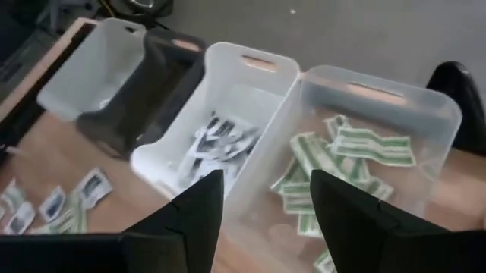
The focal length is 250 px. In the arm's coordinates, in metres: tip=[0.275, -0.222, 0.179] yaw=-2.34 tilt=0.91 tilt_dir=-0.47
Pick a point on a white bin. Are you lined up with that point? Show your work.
White bin: pixel (227, 130)
Spot straight below the gripper: (320, 232)
Gap right in the picture: about -0.104 m
Gap up in the picture: about 0.135 m
Picture right, in the arm's axes = (cos(yaw), sin(yaw)) = (cos(-2.34), sin(-2.34)) = (-0.696, -0.718)
Picture up, in the arm's axes = (-sin(yaw), cos(yaw)) = (0.718, -0.696)
Move = gap right * picture right + gap up * picture up = -0.104 * (-0.696, -0.718) + 0.135 * (0.718, -0.696) = (0.169, -0.019) m
Target = tip + move = (0.275, -0.222) + (0.169, -0.019) = (0.444, -0.241) m
Distance to move = sqrt(0.169^2 + (-0.019)^2) = 0.170 m
Lined up (within 0.02 m)? 0.170 >= 0.02, so no
